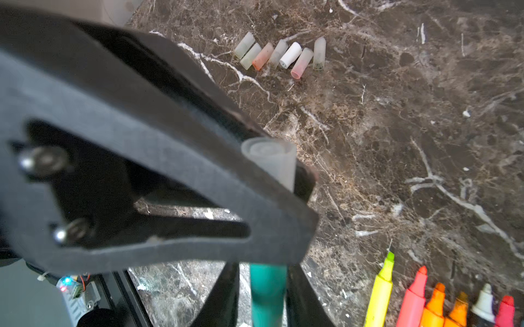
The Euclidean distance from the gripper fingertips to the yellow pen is 16.4 cm.
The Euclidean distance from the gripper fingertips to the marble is 20.2 cm.
